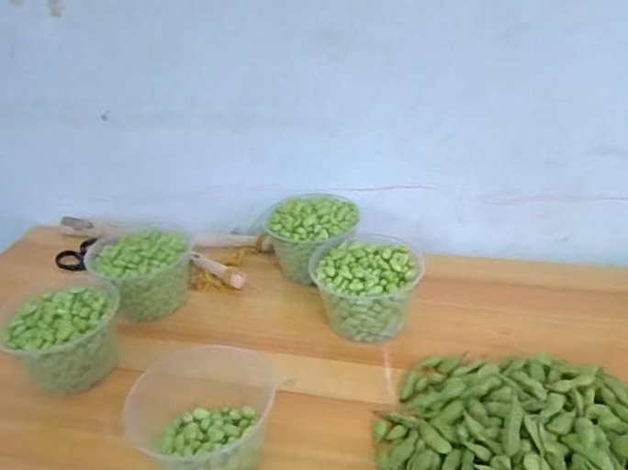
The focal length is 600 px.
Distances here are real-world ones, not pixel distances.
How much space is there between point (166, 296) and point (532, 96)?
446 millimetres

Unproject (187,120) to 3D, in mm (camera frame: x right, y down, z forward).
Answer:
(-158, -143, 747)

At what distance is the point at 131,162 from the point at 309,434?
48.8cm

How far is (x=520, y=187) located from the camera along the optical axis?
680 mm

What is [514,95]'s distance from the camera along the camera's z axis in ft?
2.073

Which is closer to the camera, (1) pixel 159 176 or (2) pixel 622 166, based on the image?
(2) pixel 622 166

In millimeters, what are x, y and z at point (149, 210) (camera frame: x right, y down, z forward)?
(-235, -35, 849)

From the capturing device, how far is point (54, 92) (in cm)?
78.8

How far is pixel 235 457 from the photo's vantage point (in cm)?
45.4

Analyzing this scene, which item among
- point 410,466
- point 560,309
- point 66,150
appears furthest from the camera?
point 66,150

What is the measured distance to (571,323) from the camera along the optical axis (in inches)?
23.81

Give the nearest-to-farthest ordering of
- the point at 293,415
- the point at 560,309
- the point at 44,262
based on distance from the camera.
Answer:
the point at 293,415 → the point at 560,309 → the point at 44,262

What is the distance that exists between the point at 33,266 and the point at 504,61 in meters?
0.612

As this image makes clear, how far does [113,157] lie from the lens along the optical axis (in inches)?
32.54

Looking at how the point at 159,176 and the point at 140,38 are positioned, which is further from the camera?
the point at 159,176

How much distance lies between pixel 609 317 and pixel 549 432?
0.654 feet

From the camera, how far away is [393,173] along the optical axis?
71.5 centimetres

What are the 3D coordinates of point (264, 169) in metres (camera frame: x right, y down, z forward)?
(-0.062, -0.083, 0.751)

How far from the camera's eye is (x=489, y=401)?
1.616 feet

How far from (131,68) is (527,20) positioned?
1.503 ft

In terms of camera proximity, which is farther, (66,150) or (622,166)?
(66,150)

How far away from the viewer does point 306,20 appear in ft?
2.091

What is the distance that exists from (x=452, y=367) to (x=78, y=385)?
1.165ft
